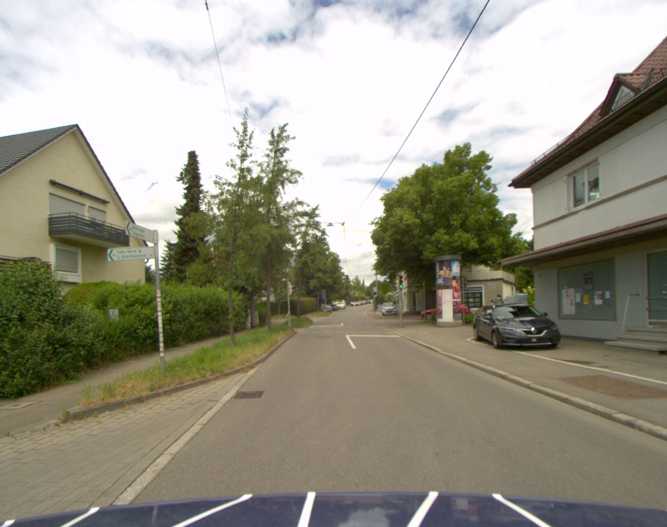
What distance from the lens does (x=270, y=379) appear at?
8.12 meters

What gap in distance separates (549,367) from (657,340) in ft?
10.1

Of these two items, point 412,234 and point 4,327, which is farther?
point 412,234

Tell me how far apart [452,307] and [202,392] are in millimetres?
17178

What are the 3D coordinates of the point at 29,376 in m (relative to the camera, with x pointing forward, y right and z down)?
(7.03, -6.45, 2.37)

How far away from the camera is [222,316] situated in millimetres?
19682

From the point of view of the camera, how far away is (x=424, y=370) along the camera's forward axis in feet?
30.8

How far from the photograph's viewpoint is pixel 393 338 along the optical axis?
688 inches

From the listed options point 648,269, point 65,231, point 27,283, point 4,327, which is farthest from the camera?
point 65,231

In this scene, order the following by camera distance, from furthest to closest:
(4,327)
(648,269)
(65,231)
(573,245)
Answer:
1. (65,231)
2. (573,245)
3. (648,269)
4. (4,327)

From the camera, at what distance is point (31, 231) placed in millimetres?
17632

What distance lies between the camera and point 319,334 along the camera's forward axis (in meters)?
19.7

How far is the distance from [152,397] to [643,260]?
41.6 ft

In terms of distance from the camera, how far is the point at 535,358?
34.3 feet

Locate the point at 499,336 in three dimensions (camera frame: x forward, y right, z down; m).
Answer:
(11.49, 5.18, 2.33)

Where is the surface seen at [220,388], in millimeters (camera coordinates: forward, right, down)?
(7207, -2394, 2639)

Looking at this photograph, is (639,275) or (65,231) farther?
(65,231)

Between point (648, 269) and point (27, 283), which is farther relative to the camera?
point (648, 269)

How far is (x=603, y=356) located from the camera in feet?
32.5

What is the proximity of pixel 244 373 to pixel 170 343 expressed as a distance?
21.6 ft

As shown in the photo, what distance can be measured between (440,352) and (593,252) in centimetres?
537

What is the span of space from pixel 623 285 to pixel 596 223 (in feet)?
7.39

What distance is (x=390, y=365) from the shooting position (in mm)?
9817
